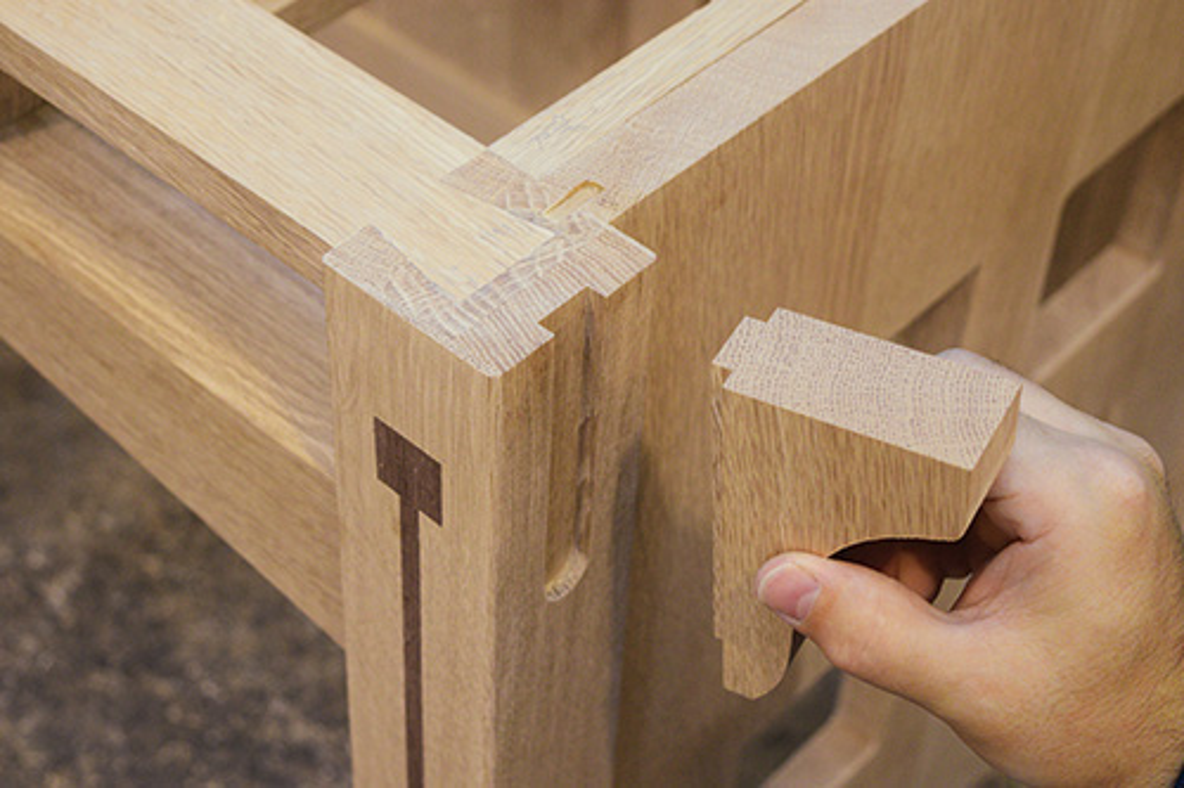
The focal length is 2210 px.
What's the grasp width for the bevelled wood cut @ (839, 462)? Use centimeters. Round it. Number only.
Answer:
9
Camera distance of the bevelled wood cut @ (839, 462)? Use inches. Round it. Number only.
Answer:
25
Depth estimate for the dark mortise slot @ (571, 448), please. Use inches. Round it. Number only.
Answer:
27
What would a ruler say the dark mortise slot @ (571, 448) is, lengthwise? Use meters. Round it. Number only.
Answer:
0.09
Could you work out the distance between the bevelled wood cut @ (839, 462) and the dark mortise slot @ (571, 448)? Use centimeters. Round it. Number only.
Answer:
8
